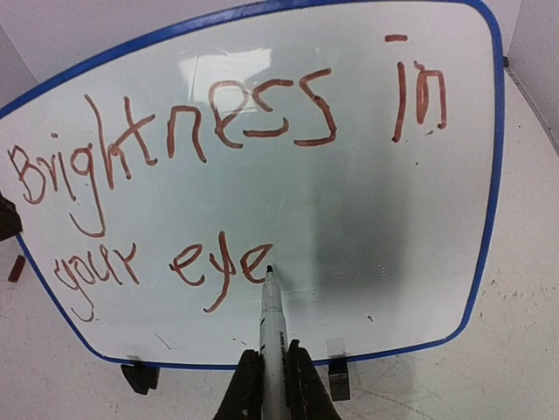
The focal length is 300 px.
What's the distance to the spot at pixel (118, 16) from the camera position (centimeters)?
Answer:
48.4 cm
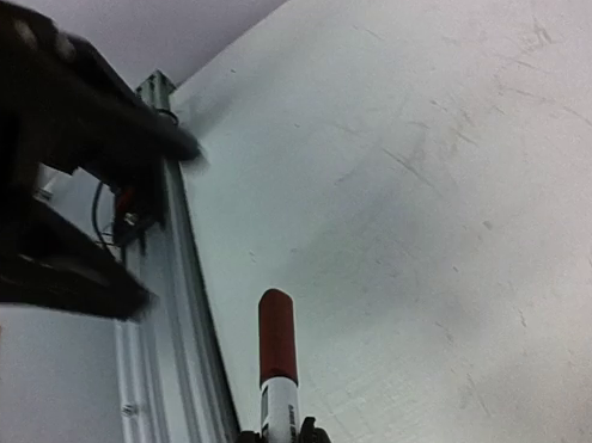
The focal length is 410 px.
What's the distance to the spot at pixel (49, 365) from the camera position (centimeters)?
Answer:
40.8 cm
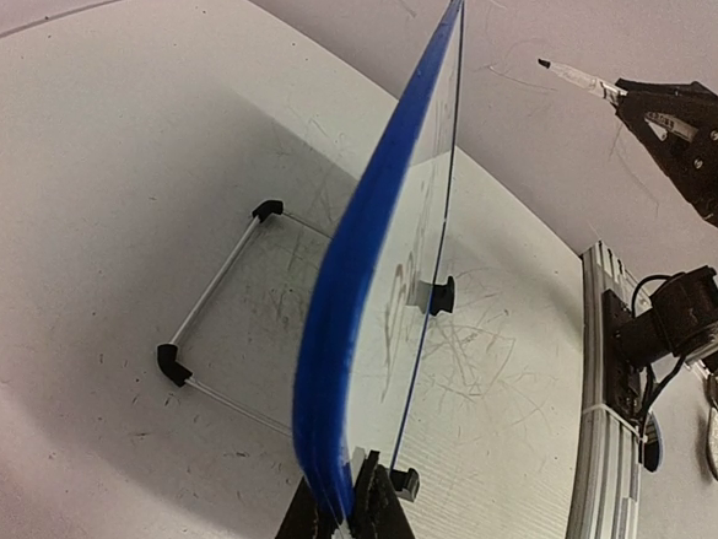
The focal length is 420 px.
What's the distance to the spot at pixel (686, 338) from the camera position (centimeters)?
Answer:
35.4 cm
